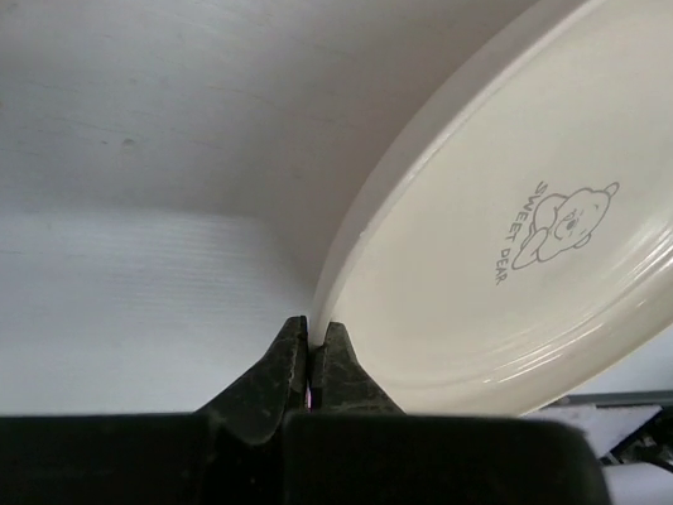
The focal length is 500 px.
Prompt: Could you work out the distance between the point at (427, 30) and the point at (361, 124), in cm? Tell me briefly.
Response: 3.4 cm or so.

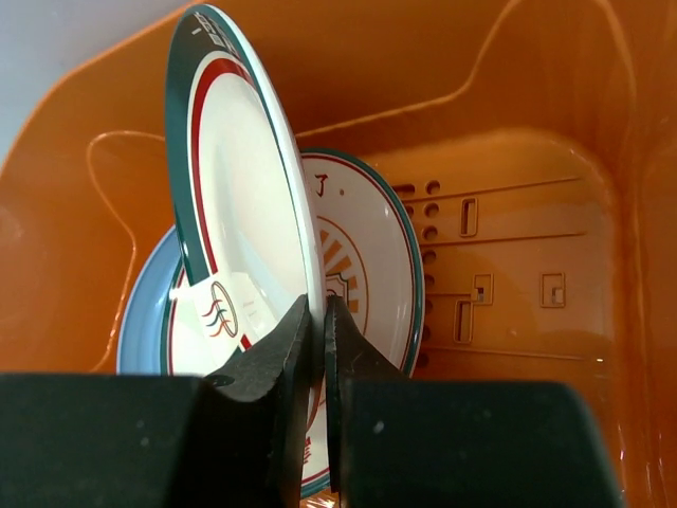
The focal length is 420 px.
Prompt: Could you work out the distance between the point at (293, 312) and the point at (434, 273), in cm? Tell me briefly.
Response: 14.9 cm or so.

